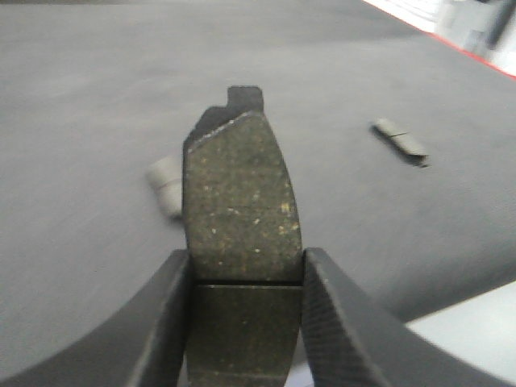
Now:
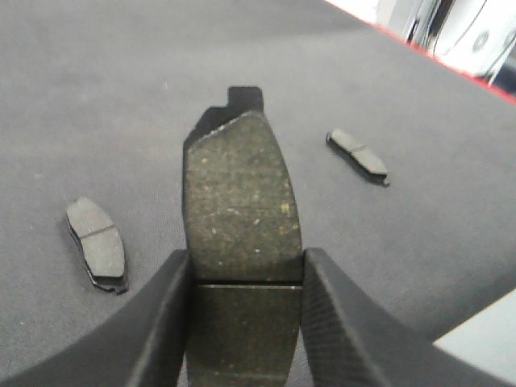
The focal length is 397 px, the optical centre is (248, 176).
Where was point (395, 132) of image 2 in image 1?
[438, 123]
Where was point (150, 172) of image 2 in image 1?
hidden
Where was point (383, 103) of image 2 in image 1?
[429, 99]
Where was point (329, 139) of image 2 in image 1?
[373, 126]
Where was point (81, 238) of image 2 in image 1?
[162, 186]
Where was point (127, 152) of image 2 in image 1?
hidden
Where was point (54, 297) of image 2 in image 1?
[143, 223]
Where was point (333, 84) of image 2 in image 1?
[381, 81]
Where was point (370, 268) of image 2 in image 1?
[402, 228]
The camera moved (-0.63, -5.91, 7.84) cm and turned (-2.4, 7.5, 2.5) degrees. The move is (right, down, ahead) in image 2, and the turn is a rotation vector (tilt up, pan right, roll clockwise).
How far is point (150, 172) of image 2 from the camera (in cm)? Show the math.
Match in image 1: hidden, so can't triangulate
Estimated depth ≈ 45.5 cm
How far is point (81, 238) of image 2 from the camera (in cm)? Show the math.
Match in image 1: (162, 186)
Lens distortion: small
Without the rotation = (162, 186) rotated by (2.4, -7.5, -2.5) degrees = (106, 174)
Disparity in y = 174 - 238 = -64 px
Pixels from centre = 174 - 176 = -2 px
Depth = (focal length · move down - pixels from centre · move ahead) / disparity = (397 · (-5.91) - (-2) · 7.84) / (-64) = (-2346.27 - (-15.68)) / (-64) = -2330.59 / (-64) = 36.4 cm
